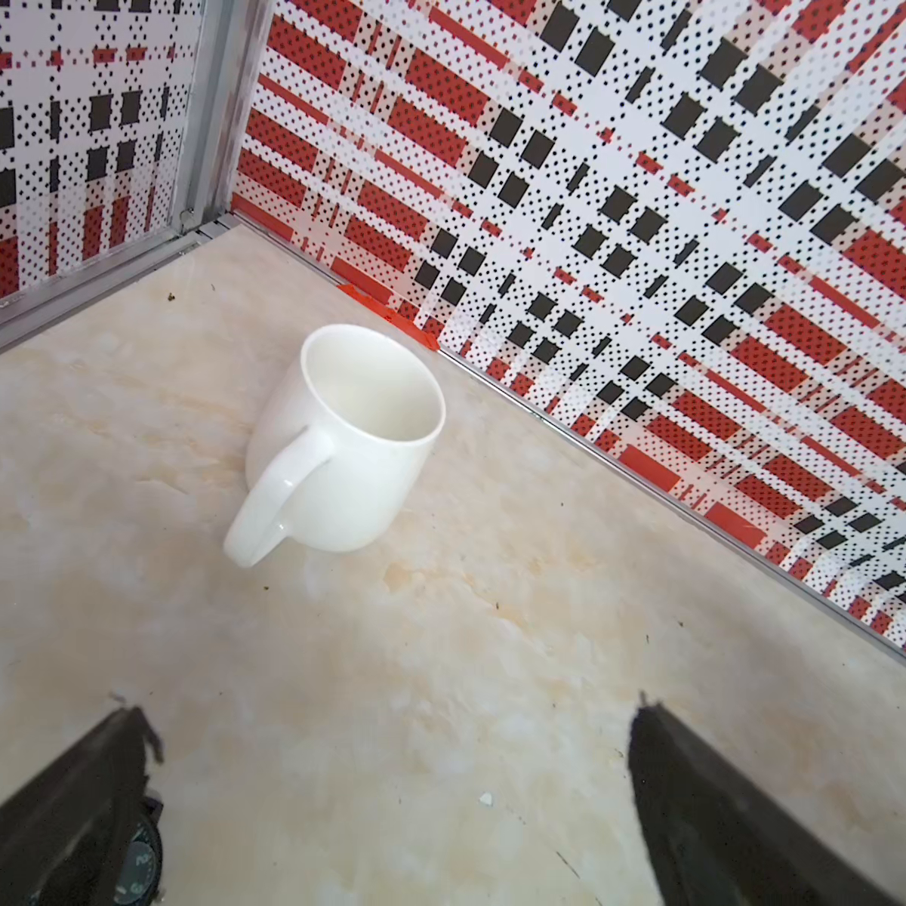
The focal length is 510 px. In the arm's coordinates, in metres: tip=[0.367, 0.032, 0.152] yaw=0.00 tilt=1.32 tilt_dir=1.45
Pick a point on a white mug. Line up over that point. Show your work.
White mug: pixel (314, 445)
Spot straight below the gripper: (214, 880)
Gap right in the picture ≈ -0.007 m (measured in the arm's xy plane; from this camera angle, the point appears right of the landing spot)
Gap up in the picture ≈ 0.130 m
Picture right, in the arm's axes = (cos(yaw), sin(yaw)) = (cos(0.00), sin(0.00)) = (1.000, 0.000)
Picture up, in the arm's axes = (-sin(yaw), cos(yaw)) = (0.000, 1.000)
Move = gap right × picture right + gap up × picture up = -0.007 × (1.000, 0.000) + 0.130 × (0.000, 1.000) = (-0.007, 0.130) m
Goal = tip + move = (0.367, 0.032) + (-0.007, 0.130) = (0.360, 0.162) m
Length of the move = √((-0.007)² + 0.130²) = 0.130 m
Lined up before moving (within 0.02 m)? 0.130 ≥ 0.02, so no
